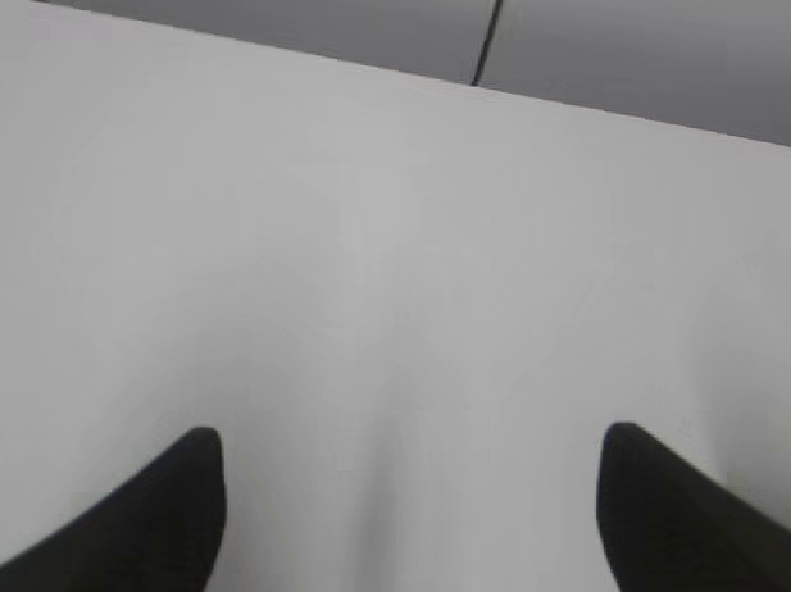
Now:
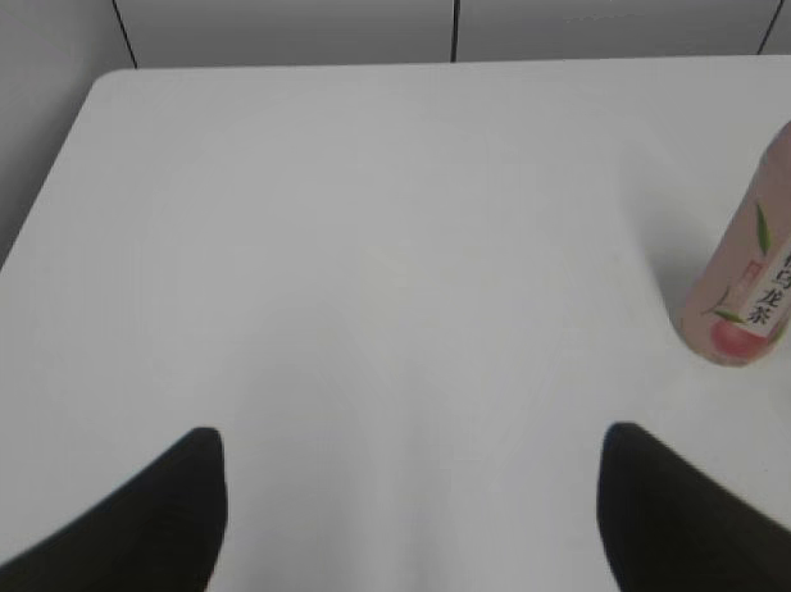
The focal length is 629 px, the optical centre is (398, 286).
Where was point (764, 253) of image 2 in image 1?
out of view
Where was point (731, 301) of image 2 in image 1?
out of view
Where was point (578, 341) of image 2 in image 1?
out of view
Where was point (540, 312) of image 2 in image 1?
[560, 562]
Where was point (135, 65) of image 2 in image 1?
out of view
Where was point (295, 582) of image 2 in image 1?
out of view
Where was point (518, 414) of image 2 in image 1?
out of view
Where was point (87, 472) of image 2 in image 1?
out of view
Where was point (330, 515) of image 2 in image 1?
out of view
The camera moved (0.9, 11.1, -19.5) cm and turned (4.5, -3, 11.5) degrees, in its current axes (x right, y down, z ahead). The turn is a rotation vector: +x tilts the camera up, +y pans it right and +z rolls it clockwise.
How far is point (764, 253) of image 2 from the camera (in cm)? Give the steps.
In image 1: out of view, so can't triangulate
Estimated depth ≈ 37.5 cm
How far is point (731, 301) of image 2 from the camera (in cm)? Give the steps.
In image 1: out of view, so can't triangulate
Estimated depth ≈ 40.7 cm
